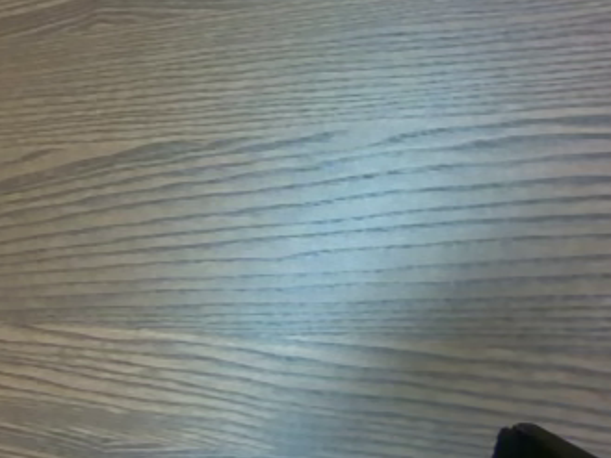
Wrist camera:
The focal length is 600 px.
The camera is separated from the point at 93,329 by 38.1 cm.
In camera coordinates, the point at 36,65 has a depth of 39.1 cm.
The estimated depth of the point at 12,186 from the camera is 39.3 cm.
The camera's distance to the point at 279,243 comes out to 36.1 cm.
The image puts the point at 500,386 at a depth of 33.9 cm.
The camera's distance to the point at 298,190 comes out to 35.9 cm.
